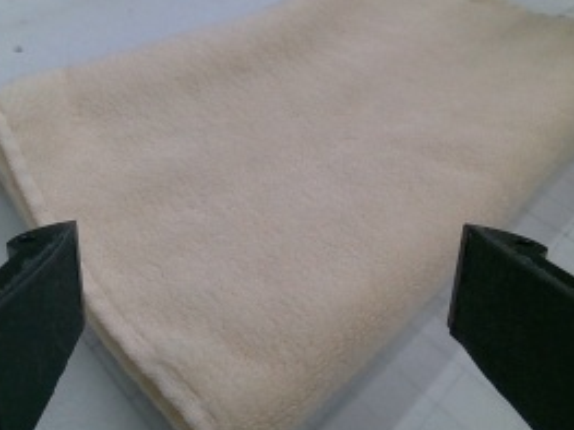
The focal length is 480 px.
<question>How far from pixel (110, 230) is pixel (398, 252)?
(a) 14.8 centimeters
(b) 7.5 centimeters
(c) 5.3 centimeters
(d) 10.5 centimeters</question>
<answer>d</answer>
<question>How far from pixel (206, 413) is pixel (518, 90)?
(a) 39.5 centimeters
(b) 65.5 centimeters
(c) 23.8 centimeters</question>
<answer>c</answer>
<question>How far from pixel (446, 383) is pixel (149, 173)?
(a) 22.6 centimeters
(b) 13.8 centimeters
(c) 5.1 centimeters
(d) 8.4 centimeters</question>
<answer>b</answer>
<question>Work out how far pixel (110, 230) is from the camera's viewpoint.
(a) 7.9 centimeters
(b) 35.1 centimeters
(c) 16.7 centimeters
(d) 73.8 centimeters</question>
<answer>c</answer>
